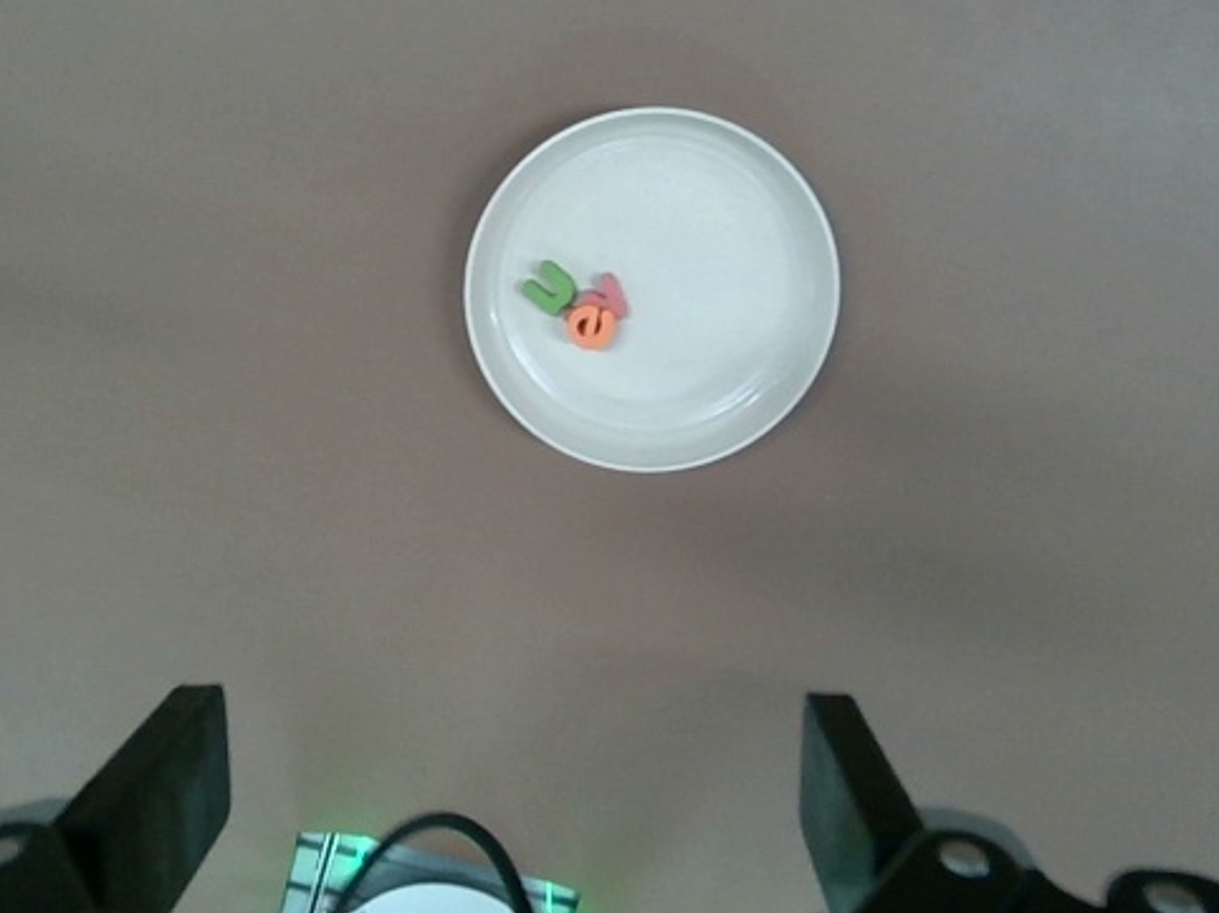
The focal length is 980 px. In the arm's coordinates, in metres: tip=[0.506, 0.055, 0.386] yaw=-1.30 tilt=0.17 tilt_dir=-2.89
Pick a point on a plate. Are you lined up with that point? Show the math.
Plate: at (679, 203)
Going straight down, the gripper lands at: (562, 271)
Gap right in the picture ≈ 0.063 m
Gap up in the picture ≈ 0.035 m
Picture right, in the arm's axes = (cos(yaw), sin(yaw)) = (cos(-1.30), sin(-1.30)) = (0.267, -0.964)
Picture up, in the arm's axes = (-sin(yaw), cos(yaw)) = (0.964, 0.267)
Move = gap right × picture right + gap up × picture up = 0.063 × (0.267, -0.964) + 0.035 × (0.964, 0.267) = (0.051, -0.051) m
Target = tip + move = (0.506, 0.055) + (0.051, -0.051) = (0.557, 0.004) m
Length of the move = √(0.051² + (-0.051)²) = 0.072 m
Lined up (within 0.02 m)? 0.072 ≥ 0.02, so no
